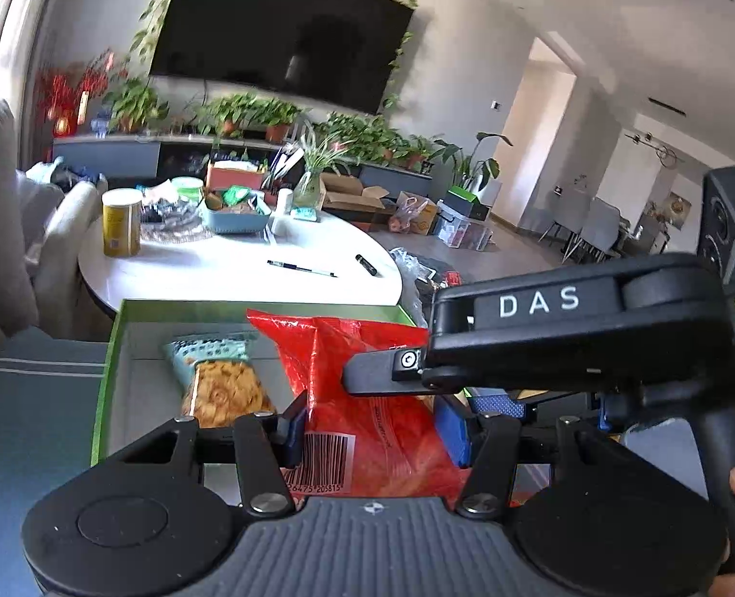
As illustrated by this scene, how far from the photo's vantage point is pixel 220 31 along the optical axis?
146.7 centimetres

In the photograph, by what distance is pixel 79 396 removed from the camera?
0.211 metres

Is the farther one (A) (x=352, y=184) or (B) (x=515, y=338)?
(A) (x=352, y=184)

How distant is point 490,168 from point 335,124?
4.734ft

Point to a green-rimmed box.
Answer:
(258, 306)

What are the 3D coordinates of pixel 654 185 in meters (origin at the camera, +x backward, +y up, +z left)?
(-3.500, 1.566, -3.809)

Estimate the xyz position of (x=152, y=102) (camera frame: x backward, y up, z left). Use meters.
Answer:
(-1.396, 1.009, 1.093)

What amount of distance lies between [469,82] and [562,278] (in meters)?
3.074

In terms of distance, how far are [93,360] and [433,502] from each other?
0.318 meters

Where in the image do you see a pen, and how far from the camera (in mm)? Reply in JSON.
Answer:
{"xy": [301, 269], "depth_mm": 696}

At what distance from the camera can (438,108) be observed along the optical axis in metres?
2.492

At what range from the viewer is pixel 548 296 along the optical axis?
76mm

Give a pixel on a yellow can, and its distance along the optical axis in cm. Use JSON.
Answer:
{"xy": [121, 224], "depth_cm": 51.6}

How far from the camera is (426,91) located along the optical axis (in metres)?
2.356

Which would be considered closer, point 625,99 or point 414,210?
point 414,210

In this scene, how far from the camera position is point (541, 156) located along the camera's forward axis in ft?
11.240

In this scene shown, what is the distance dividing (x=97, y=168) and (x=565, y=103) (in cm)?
416.6

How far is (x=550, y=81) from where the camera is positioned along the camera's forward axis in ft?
10.143

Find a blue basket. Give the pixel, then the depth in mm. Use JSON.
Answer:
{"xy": [234, 219], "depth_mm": 720}

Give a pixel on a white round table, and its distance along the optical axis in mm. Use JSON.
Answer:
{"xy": [205, 279], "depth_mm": 574}

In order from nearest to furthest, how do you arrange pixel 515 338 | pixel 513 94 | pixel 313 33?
pixel 515 338 → pixel 313 33 → pixel 513 94

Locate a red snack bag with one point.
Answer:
(383, 440)

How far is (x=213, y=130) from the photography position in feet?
5.618
